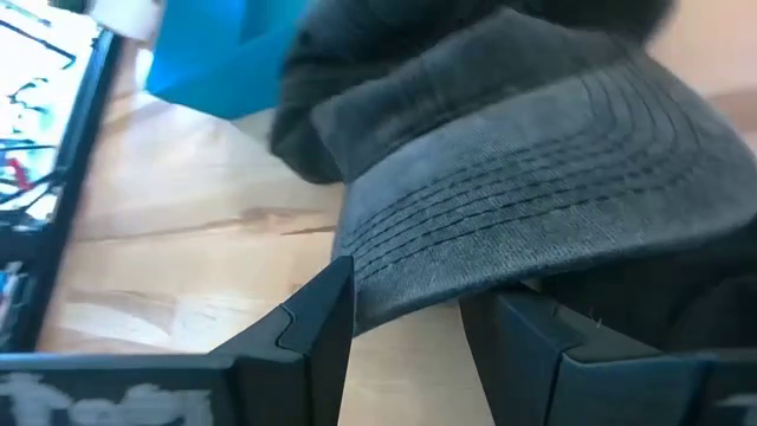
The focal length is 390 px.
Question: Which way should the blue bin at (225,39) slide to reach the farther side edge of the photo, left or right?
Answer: right

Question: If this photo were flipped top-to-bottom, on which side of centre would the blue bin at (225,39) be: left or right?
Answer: left

